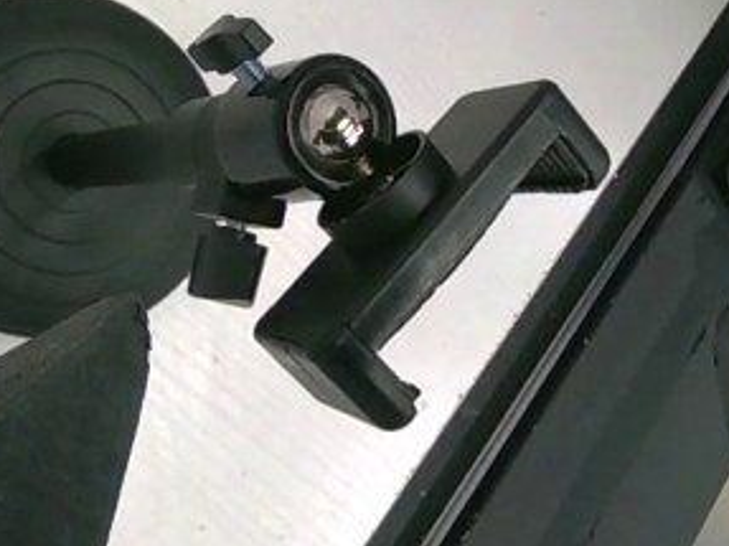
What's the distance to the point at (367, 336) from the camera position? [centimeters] 17.7 centimeters
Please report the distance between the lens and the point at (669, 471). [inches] 19.4 inches
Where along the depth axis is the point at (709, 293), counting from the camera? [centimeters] 50.2 centimeters
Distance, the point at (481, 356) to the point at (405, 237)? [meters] 0.254 meters
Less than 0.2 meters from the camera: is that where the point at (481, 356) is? no
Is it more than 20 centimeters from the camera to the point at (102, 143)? yes
